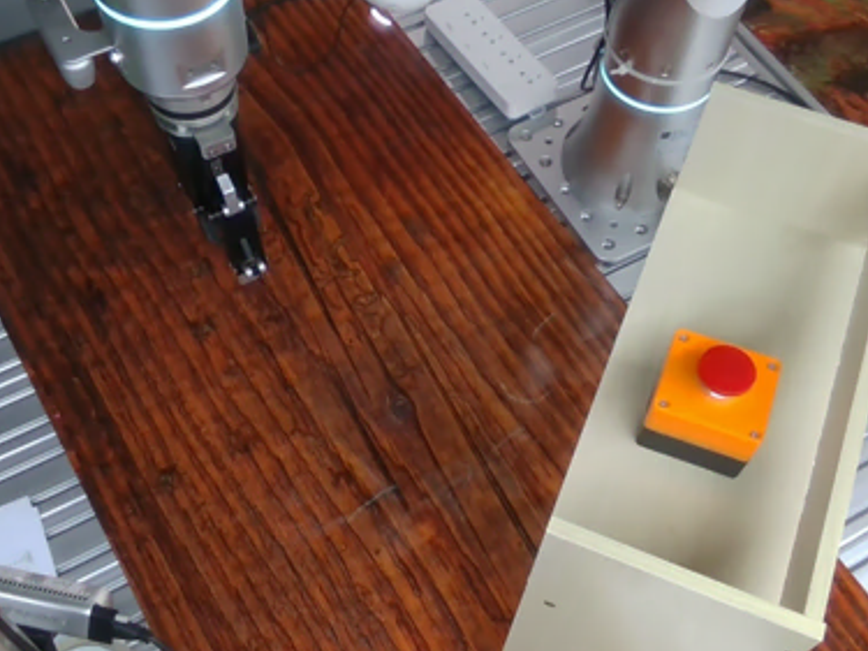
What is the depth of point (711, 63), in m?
1.07
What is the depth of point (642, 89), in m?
1.09
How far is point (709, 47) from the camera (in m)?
1.04
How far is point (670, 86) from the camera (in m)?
1.08
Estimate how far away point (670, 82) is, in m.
1.07
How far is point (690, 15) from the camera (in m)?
1.00
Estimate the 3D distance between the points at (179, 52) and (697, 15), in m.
0.52
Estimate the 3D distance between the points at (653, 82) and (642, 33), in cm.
5.8
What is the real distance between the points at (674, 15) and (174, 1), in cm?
51.6
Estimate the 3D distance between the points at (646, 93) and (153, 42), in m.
0.56
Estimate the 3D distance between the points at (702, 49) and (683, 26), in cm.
4.1
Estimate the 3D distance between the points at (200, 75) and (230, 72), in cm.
2.7
